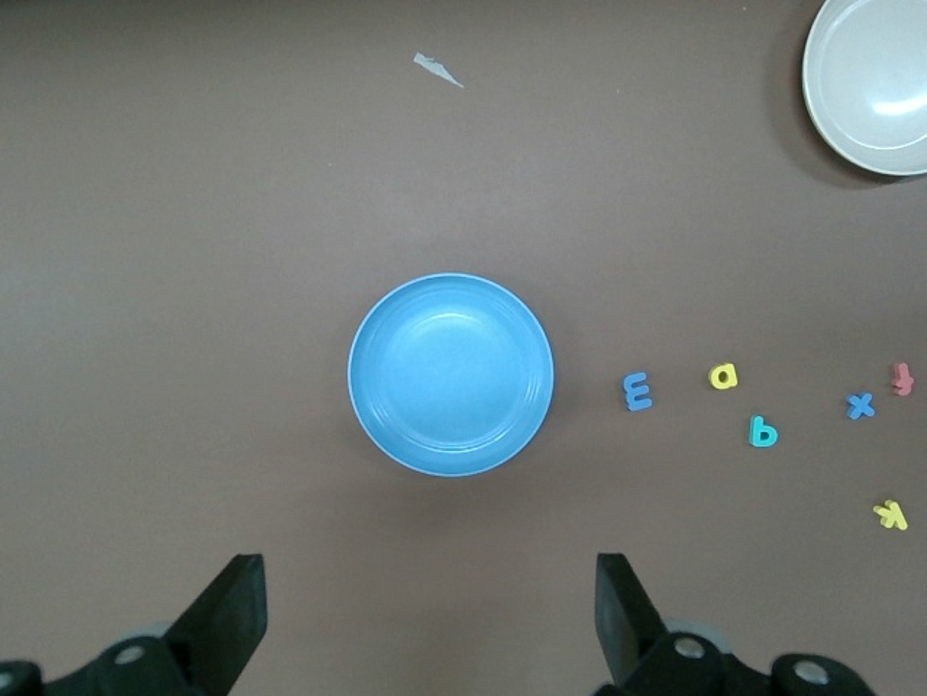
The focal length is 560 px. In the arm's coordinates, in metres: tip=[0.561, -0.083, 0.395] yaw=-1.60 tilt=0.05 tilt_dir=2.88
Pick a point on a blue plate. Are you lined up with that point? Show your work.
Blue plate: at (452, 361)
Going straight down, the gripper lands at: (462, 361)
Gap right in the image ≈ -0.010 m
Gap up in the image ≈ 0.000 m
Image right, in the arm's axes = (cos(yaw), sin(yaw)) = (cos(-1.60), sin(-1.60)) = (-0.029, -1.000)
Image up, in the arm's axes = (-sin(yaw), cos(yaw)) = (1.000, -0.029)
Move = gap right × image right + gap up × image up = -0.010 × (-0.029, -1.000) + 0.000 × (1.000, -0.029) = (0.000, 0.010) m
Goal = tip + move = (0.561, -0.083) + (0.000, 0.010) = (0.561, -0.073) m
Distance to move = √(0.000² + 0.010²) = 0.010 m
Lined up (within 0.02 m)? 0.010 < 0.02, so yes
